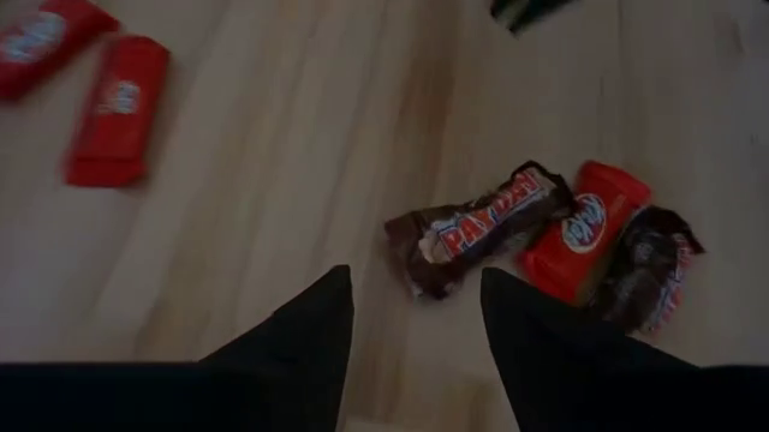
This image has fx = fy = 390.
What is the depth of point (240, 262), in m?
0.186
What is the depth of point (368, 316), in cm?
18.4
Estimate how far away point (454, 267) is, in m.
0.181
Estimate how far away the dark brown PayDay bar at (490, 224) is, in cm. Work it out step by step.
True size ≈ 9.2 cm
Opposite edges: (402, 266), (568, 189)
Size in the image = √((568 − 402)² + (266 − 189)²) = 183 px
Distance from the camera = focal length × true size ÷ size in the image = 390 × 9.2 ÷ 183 = 19.6 cm
